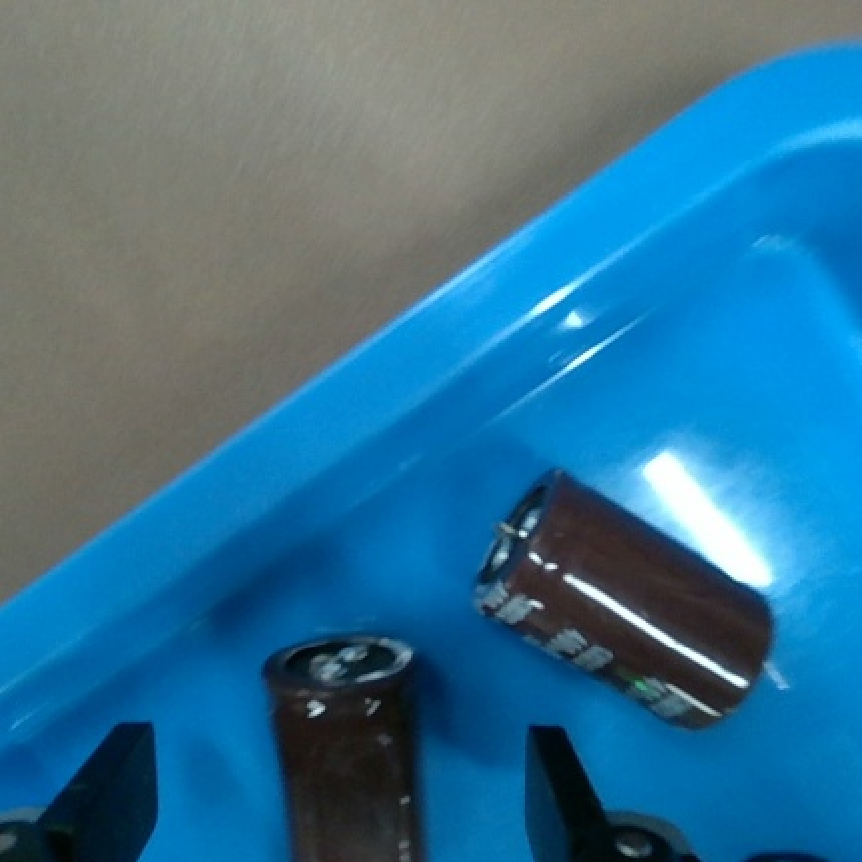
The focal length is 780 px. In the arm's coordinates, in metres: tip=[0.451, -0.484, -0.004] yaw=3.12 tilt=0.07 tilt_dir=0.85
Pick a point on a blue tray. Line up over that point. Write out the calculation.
Blue tray: at (340, 430)
Going straight down, the gripper lands at: (339, 779)
Offset right in the image ≈ 0.006 m
Offset up in the image ≈ 0.076 m
Image right, in the arm's axes = (cos(yaw), sin(yaw)) = (cos(3.12), sin(3.12)) = (-1.000, 0.022)
Image up, in the arm's axes = (-sin(yaw), cos(yaw)) = (-0.022, -1.000)
Move = offset right × image right + offset up × image up = 0.006 × (-1.000, 0.022) + 0.076 × (-0.022, -1.000) = (-0.008, -0.076) m
Target = tip + move = (0.451, -0.484) + (-0.008, -0.076) = (0.443, -0.560) m
Distance to move = √((-0.008)² + (-0.076)²) = 0.076 m
Lined up before the move (within 0.02 m)? 0.076 ≥ 0.02, so no
